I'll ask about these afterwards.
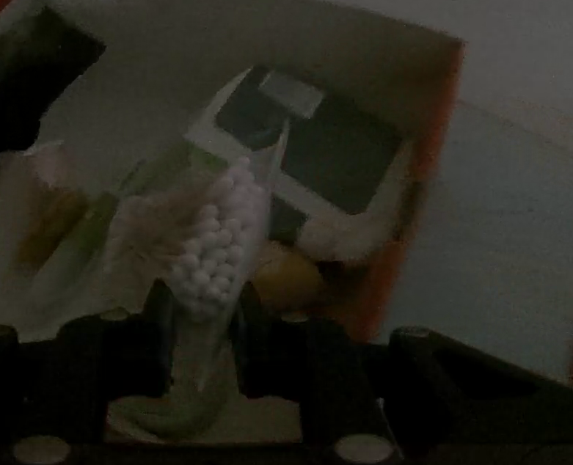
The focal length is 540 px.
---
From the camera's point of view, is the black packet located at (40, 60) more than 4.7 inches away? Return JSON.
{"answer": true}
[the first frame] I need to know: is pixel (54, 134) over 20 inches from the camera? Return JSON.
{"answer": false}
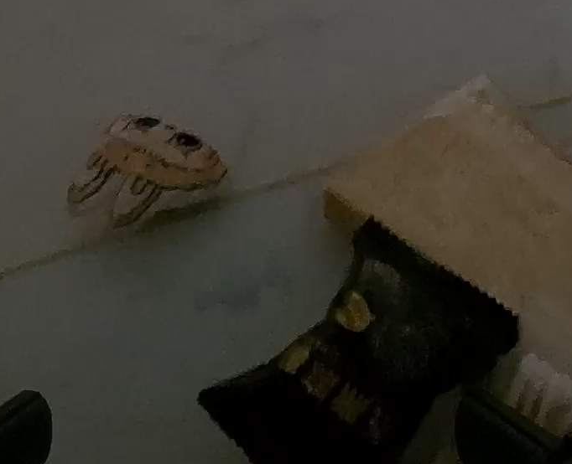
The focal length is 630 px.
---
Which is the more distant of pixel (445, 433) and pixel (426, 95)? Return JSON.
{"answer": "pixel (426, 95)"}
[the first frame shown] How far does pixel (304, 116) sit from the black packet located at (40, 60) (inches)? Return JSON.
{"answer_in": 5.6}
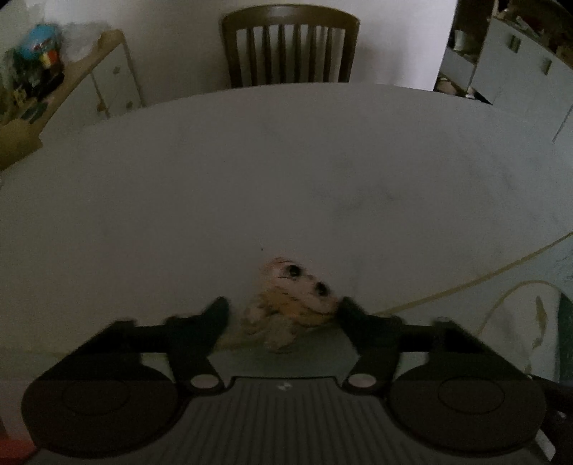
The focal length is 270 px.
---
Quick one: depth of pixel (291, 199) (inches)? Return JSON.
{"answer_in": 8.1}
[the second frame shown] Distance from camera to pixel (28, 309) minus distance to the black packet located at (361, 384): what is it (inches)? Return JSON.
{"answer_in": 2.5}
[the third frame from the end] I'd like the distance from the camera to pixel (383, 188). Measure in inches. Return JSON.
{"answer_in": 11.1}
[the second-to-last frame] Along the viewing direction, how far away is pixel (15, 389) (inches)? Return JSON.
{"answer_in": 7.8}
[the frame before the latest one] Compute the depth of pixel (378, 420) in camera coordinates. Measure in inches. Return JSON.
{"answer_in": 5.9}
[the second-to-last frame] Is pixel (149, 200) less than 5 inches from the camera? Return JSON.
{"answer": false}
